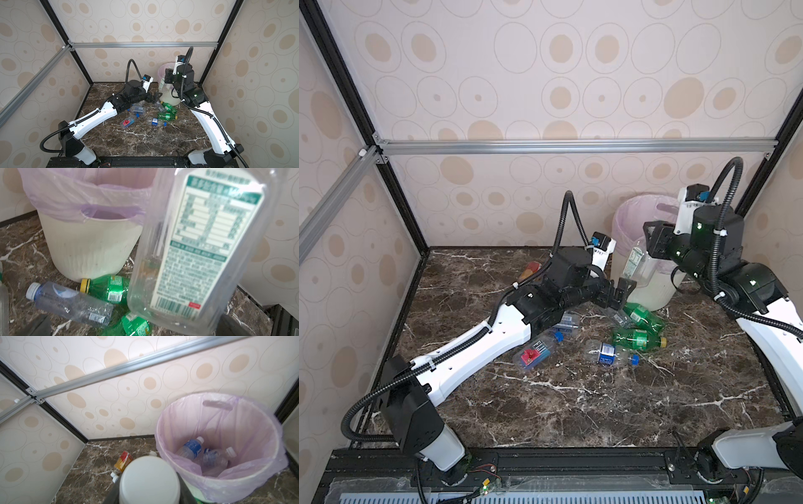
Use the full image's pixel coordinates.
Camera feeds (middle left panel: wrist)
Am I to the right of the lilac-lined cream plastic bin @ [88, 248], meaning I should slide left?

Yes

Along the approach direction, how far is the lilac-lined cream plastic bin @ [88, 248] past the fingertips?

19.5 cm

